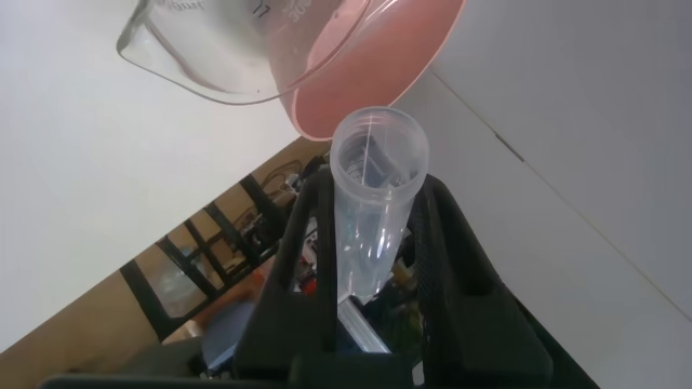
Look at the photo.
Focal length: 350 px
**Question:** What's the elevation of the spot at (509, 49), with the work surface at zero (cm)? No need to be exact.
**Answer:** 10

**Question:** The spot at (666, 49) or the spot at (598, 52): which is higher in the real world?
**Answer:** spot at (666, 49)

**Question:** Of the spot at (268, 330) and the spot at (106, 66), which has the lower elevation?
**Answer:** spot at (106, 66)

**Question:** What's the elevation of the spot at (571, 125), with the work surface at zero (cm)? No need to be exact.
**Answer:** 19

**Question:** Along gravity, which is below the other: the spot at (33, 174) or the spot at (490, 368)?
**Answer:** spot at (33, 174)

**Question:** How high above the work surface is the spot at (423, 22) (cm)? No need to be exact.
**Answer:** 5

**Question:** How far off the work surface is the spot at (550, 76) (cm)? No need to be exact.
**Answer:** 14

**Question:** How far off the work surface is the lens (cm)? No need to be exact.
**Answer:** 18

